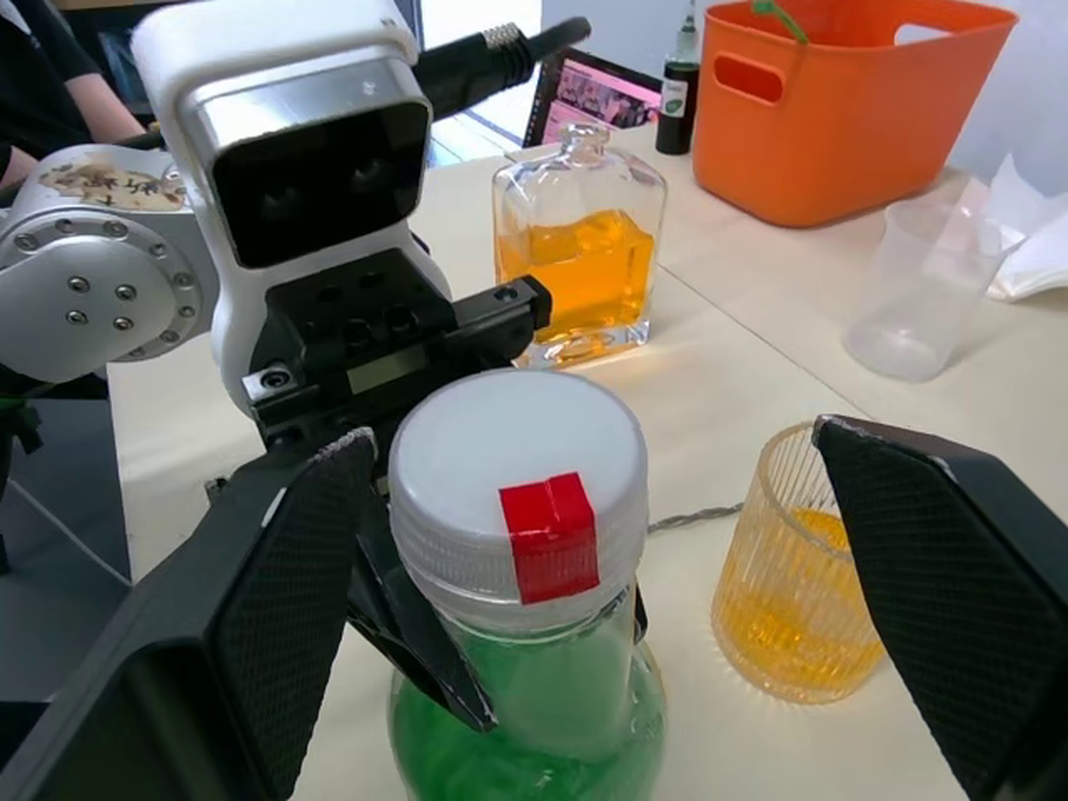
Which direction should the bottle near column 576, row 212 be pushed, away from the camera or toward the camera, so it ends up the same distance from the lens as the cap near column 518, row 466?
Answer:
toward the camera
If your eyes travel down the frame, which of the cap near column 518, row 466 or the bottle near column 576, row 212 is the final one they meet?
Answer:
the cap
